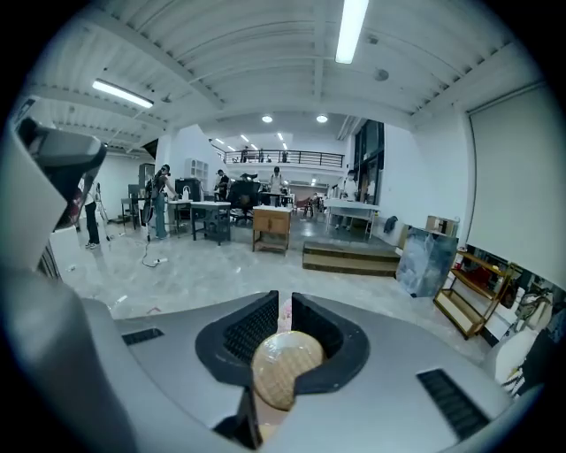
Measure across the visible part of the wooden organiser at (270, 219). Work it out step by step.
True size ≈ 61.5 cm
Edges: (253, 228), (289, 228)
Apparent size = 289 - 253 = 36 px
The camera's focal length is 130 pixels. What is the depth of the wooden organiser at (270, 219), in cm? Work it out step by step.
Distance = focal length × true size / apparent size = 130 × 61.5 / 36 = 222.1 cm
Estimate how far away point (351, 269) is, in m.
1.747
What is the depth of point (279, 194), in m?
3.941
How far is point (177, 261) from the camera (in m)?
1.607
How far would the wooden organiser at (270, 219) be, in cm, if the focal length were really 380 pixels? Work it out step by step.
Distance = focal length × true size / apparent size = 380 × 61.5 / 36 = 649.2 cm
